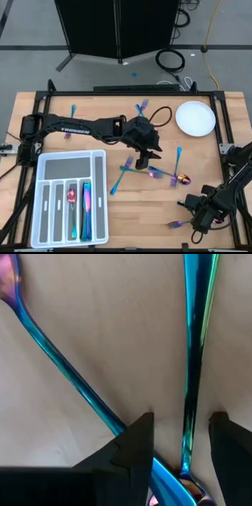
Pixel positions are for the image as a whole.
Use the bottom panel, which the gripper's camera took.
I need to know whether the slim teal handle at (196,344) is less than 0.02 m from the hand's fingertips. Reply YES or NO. NO.
